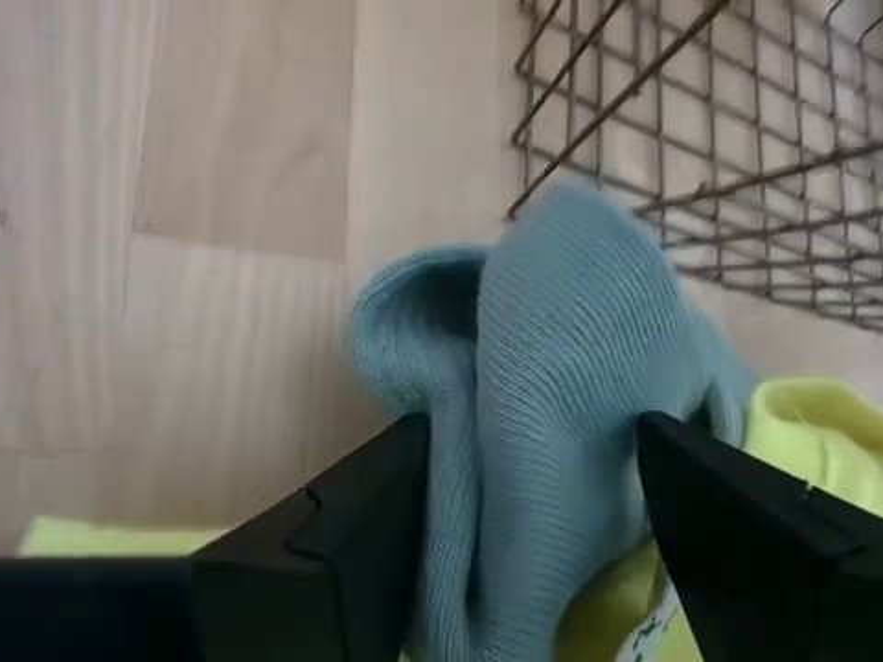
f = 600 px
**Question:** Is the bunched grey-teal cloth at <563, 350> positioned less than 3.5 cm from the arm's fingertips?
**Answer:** yes

